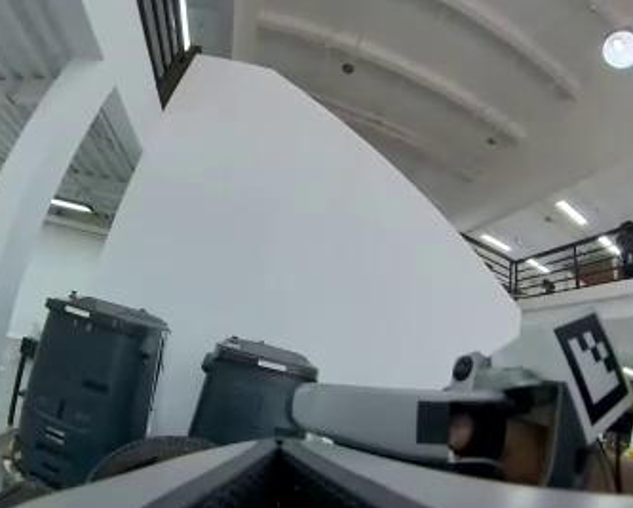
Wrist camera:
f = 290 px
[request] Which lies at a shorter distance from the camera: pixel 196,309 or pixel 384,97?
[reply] pixel 196,309
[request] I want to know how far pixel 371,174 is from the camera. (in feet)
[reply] 8.9
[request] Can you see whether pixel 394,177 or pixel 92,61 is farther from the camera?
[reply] pixel 394,177
